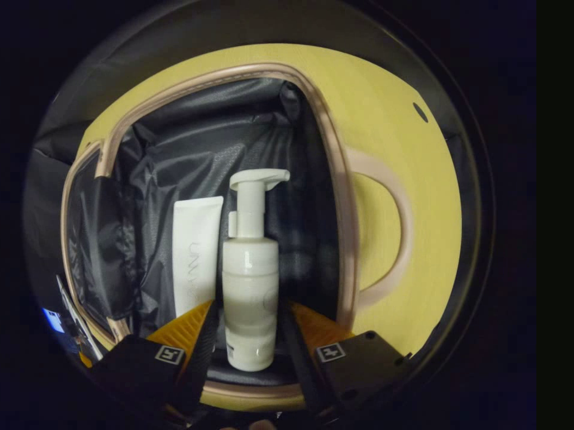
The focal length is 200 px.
how much further back is the white pump bottle at (x=250, y=286) compared to the point at (x=155, y=358)
In centimeters, please. Reply in plain English.
Estimated 6.2 centimetres.
Camera distance of the point at (x=318, y=338)? In centimeters, please. Reply in plain English.
Looks like 8.1 centimetres.
What is the Euclidean distance between the point at (x=369, y=127) and the white pump bottle at (x=250, y=286)? In centimeters, please. Reply in plain English.
The distance is about 25.3 centimetres.
What is the depth value of the point at (x=255, y=197)? In centimeters, please. Reply in plain English.
12.2 centimetres or so.
Is the camera closer to the point at (x=259, y=347) than to the point at (x=174, y=323)?
nope
What depth would a depth sensor at the camera report for the point at (x=369, y=127)? In centimeters, please. Reply in plain English.
Around 22.2 centimetres.
